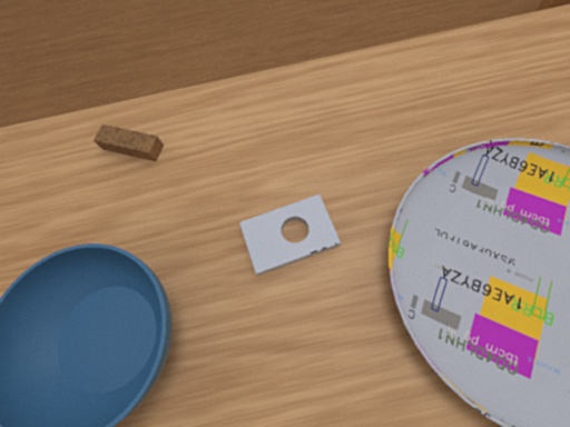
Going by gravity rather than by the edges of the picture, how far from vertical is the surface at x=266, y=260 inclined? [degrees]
90
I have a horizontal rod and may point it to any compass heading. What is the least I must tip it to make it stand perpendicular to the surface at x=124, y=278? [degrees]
47
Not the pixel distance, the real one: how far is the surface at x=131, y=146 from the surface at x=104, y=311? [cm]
16
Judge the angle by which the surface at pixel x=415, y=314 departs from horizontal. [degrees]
23
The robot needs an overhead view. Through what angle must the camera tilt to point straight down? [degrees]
22
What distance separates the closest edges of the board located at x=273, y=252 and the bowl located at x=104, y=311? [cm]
7
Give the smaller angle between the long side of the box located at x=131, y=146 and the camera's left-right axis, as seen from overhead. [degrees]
16
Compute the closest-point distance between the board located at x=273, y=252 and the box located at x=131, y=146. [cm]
12
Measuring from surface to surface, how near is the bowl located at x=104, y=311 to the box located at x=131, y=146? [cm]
10
